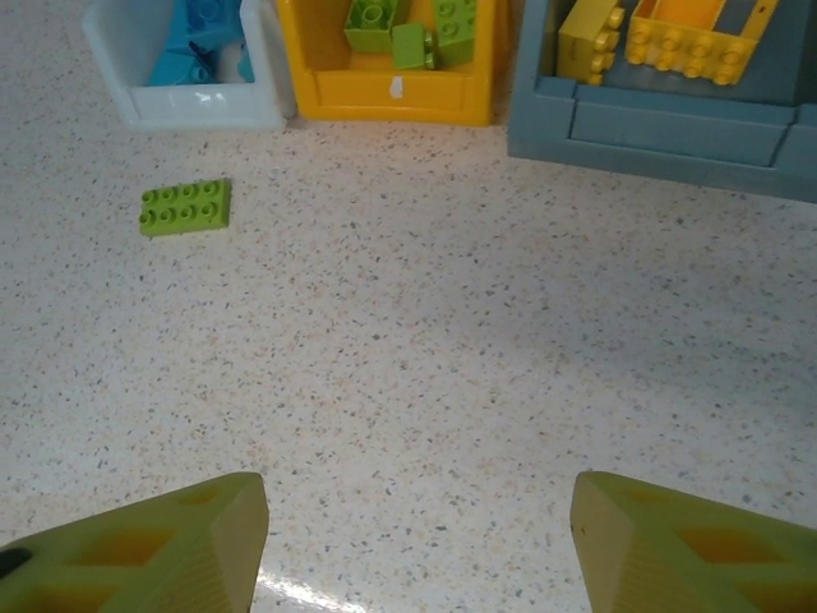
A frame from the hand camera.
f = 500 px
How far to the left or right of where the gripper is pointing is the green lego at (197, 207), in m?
Left 0.147 meters
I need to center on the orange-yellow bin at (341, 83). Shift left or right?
Left
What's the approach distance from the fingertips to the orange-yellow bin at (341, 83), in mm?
About 255 millimeters
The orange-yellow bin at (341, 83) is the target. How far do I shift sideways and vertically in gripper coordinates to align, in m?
Left 0.043 meters, up 0.063 meters
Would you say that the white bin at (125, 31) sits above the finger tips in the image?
Yes
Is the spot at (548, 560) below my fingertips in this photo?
Yes
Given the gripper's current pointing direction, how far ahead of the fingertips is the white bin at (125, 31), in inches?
About 11.9 inches
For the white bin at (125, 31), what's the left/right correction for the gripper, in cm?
Left 18.9 centimeters
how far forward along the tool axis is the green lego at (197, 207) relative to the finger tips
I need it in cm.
About 26.3 centimeters
